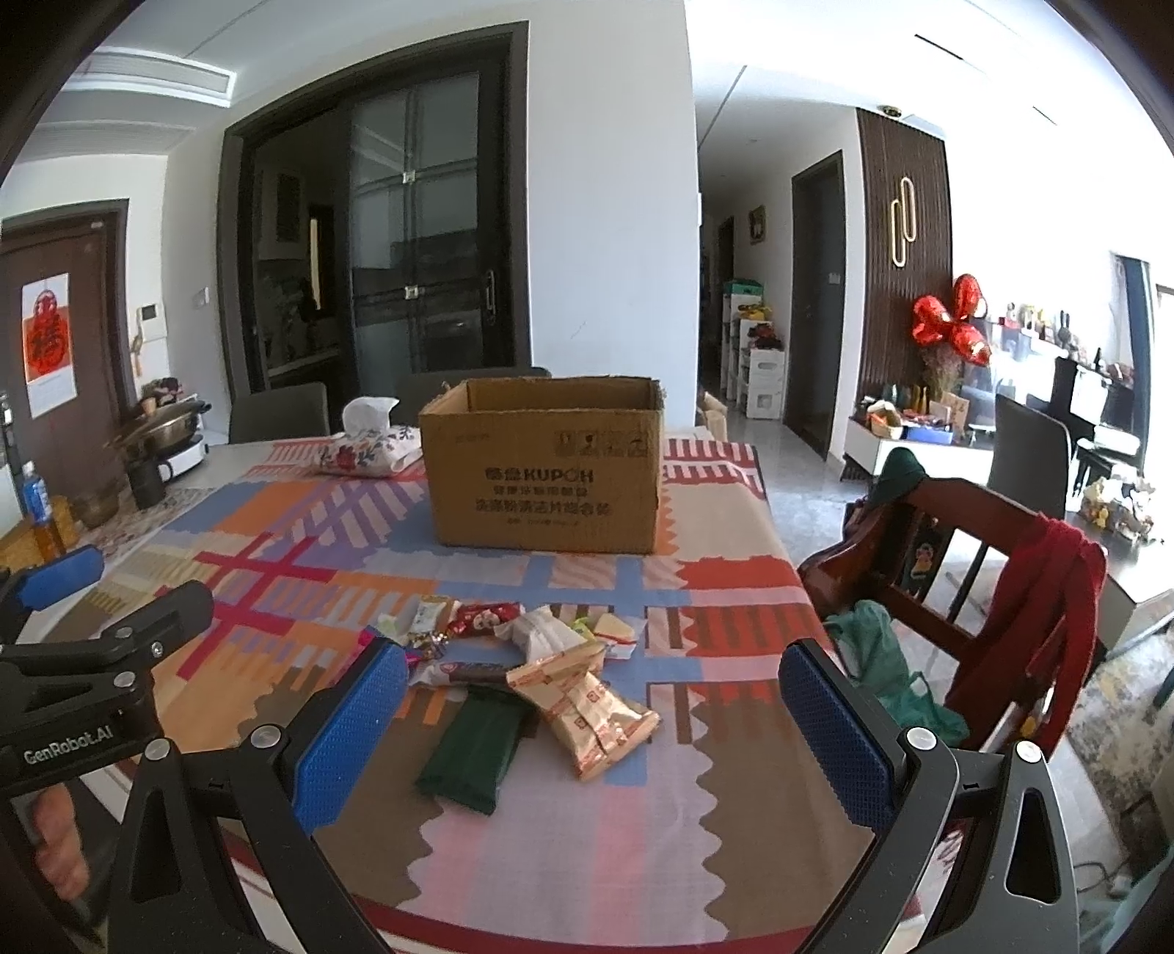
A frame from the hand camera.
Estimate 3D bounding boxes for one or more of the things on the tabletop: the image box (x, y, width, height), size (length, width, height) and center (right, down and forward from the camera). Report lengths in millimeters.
- orange snack packet: [506, 642, 154, 139], [74, 63, 41], [-1, 140, 255] mm

